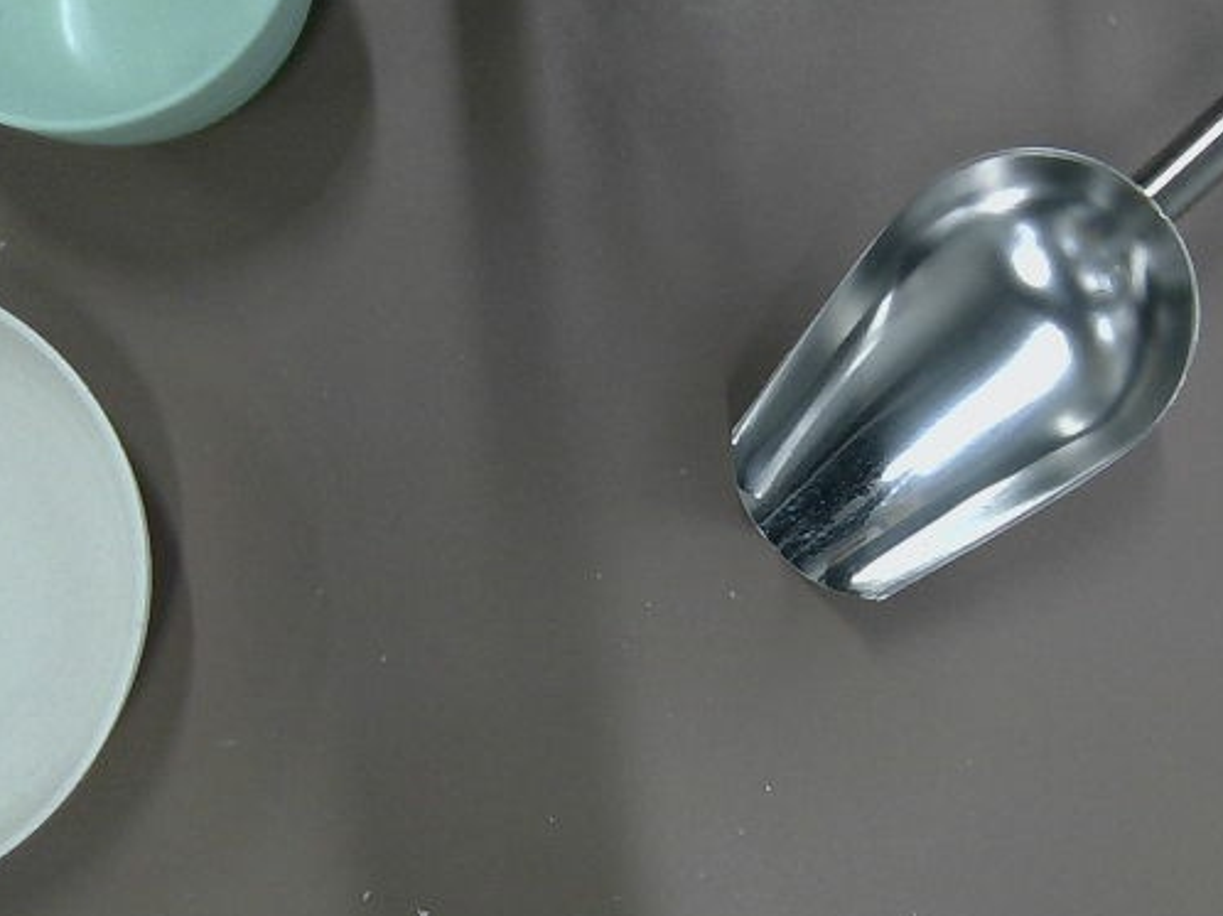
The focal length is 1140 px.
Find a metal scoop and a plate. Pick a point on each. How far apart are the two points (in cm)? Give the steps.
Metal scoop: at (981, 403), depth: about 34.6 cm
Plate: at (6, 590), depth: about 37.2 cm
Offset in the image plane: about 31.9 cm
Depth offset = 37.2 - 34.6 = 2.6 cm
Total distance = sqrt(offset in the image plane^2 + depth offset^2) = sqrt(31.9^2 + 2.6^2) = 32.0 cm
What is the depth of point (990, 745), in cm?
36.5
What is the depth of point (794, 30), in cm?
37.6
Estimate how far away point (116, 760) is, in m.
0.37
